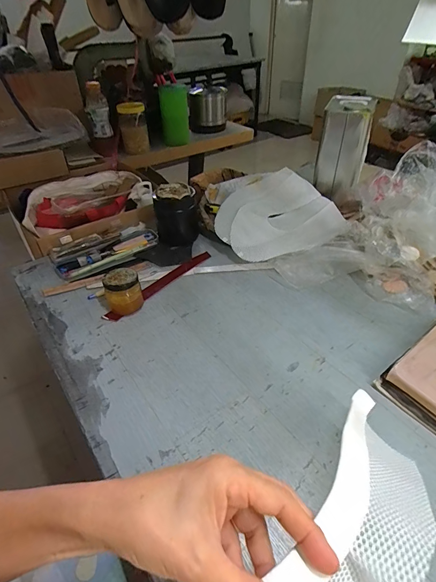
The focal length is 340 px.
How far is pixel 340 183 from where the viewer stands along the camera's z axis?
0.867 meters

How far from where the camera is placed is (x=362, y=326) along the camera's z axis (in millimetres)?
566

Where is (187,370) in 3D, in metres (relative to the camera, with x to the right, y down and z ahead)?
(-0.046, 0.119, 0.506)

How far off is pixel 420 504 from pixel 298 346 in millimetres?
289

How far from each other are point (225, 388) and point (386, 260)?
36.4 cm

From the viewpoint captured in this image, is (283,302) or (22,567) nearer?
(22,567)

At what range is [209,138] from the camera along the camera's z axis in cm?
129.4

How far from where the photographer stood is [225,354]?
0.528 meters

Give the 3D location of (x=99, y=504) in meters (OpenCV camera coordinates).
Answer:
(-0.077, 0.139, 0.219)

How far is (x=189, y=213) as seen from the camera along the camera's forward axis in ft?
2.393

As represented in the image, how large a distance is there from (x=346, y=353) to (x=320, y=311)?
9.5 centimetres

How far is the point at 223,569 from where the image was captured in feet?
0.651

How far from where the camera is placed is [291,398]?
468 millimetres

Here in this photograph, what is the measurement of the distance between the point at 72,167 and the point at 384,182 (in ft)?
2.904

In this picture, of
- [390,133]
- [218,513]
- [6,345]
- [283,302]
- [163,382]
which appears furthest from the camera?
[390,133]

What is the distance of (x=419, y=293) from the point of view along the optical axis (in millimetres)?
580

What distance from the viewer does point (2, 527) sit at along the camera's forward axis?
242mm

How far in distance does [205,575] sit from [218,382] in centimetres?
29.5

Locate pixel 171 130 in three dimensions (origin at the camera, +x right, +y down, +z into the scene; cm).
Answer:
(-16.4, -56.0, 117.7)

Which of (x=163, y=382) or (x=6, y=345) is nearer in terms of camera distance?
(x=163, y=382)

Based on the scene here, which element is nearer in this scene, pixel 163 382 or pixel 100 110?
pixel 163 382

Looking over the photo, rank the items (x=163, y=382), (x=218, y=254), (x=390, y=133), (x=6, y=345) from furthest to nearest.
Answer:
(x=390, y=133) > (x=6, y=345) > (x=218, y=254) > (x=163, y=382)

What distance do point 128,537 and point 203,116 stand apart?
129.0 cm
